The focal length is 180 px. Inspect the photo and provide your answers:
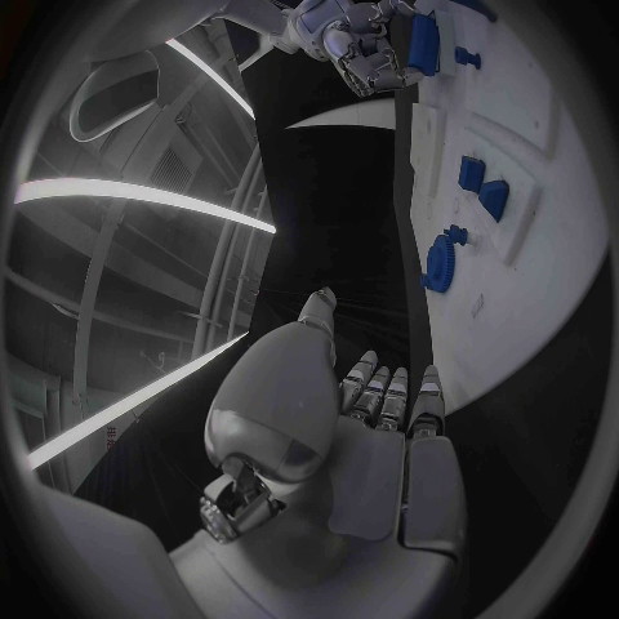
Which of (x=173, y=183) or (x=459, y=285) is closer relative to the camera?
(x=459, y=285)

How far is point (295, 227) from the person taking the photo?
1781 millimetres

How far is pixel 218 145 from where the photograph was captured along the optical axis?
1907 millimetres

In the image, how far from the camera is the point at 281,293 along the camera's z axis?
158.6 centimetres

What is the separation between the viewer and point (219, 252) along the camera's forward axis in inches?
80.05

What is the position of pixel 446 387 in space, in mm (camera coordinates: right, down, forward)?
(144, 65, 149)

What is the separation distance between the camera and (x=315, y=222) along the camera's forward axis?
5.412 ft

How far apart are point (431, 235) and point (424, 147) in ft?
0.359

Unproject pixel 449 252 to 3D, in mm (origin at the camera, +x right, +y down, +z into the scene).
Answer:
(148, -51, 151)

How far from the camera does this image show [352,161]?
1092mm

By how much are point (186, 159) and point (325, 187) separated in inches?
77.33

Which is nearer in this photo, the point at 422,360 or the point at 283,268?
the point at 422,360

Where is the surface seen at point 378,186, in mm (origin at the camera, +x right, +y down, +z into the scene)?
(525, -789, 1196)

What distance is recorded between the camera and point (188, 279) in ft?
6.420

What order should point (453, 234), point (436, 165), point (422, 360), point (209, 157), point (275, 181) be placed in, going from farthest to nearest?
point (209, 157)
point (275, 181)
point (422, 360)
point (436, 165)
point (453, 234)

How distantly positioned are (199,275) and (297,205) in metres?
1.535

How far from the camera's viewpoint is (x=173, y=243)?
1.730 m

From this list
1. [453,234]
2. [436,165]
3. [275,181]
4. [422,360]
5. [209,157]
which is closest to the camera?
[453,234]

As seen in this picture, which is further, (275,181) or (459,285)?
(275,181)

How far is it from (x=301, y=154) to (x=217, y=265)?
1.509 m

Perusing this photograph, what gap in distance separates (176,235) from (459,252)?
8.381 feet

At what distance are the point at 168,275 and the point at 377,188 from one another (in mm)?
2301

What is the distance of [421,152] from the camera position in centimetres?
20.4
